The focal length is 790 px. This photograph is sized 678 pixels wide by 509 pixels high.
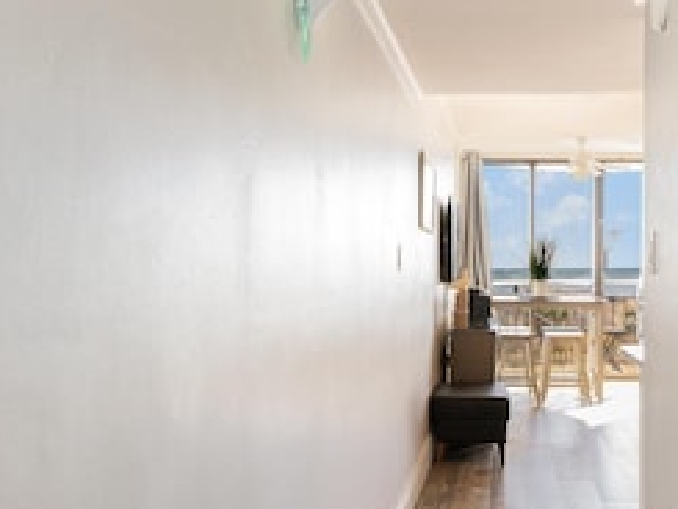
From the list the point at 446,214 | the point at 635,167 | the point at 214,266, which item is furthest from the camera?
the point at 635,167

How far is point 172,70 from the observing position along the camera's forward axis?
1140 millimetres

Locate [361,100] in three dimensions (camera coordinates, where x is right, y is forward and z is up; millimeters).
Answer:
(90, 2652, 512)

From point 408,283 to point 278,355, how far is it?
89.6 inches

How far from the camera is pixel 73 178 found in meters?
0.90

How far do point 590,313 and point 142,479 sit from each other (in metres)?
6.13

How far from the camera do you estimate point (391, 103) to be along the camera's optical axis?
3334 millimetres

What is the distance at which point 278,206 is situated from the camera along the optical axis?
1665 millimetres

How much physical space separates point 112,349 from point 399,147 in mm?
2719

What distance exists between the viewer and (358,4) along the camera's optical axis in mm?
2516

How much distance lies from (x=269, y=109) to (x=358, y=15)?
3.51ft

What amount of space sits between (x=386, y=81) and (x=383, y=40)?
198 mm

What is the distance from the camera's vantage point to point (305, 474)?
6.07ft

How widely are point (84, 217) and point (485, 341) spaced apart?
442 centimetres

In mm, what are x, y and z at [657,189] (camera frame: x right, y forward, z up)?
(938, 2199, 191)

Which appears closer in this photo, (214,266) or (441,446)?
(214,266)

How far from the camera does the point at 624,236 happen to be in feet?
26.2

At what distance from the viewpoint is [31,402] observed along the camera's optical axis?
823mm

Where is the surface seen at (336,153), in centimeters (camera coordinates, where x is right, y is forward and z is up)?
(1, 226, 28)

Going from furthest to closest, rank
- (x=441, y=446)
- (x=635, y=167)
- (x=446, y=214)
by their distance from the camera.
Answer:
(x=635, y=167)
(x=446, y=214)
(x=441, y=446)

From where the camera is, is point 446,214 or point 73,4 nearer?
point 73,4

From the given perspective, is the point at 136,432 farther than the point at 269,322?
No

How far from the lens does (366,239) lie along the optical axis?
2782mm
